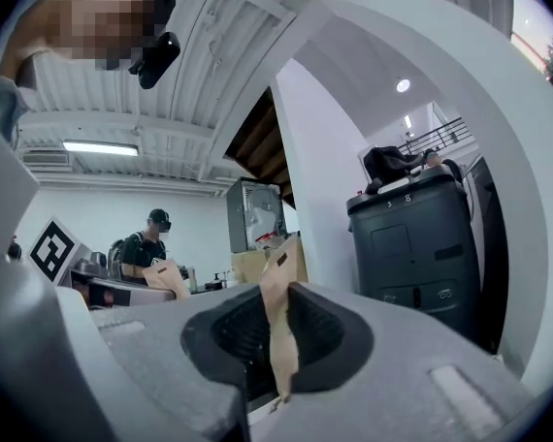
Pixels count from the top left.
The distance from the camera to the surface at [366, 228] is 0.62 meters.
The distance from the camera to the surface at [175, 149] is 2.01 meters.
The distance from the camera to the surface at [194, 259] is 2.73 meters.
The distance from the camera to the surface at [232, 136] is 1.76 meters.
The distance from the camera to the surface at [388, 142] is 4.58 meters.
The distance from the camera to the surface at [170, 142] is 1.84 meters.
